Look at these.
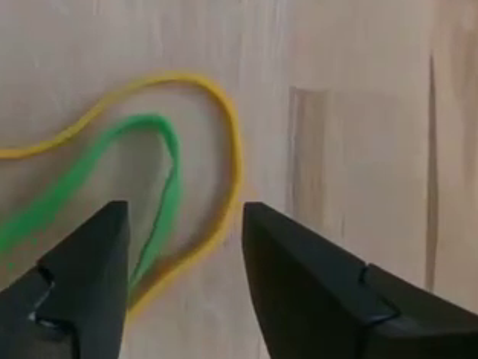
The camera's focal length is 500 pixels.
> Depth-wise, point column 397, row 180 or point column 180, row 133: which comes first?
point column 180, row 133
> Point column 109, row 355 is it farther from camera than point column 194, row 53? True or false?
False
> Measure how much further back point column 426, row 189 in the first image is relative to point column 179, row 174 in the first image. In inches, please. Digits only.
1.2
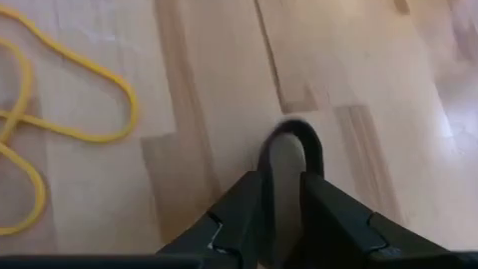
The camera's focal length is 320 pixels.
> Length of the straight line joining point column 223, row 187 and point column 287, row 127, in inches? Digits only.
1.4
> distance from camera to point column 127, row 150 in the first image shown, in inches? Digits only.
4.5
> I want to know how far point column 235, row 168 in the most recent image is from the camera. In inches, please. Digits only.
4.9
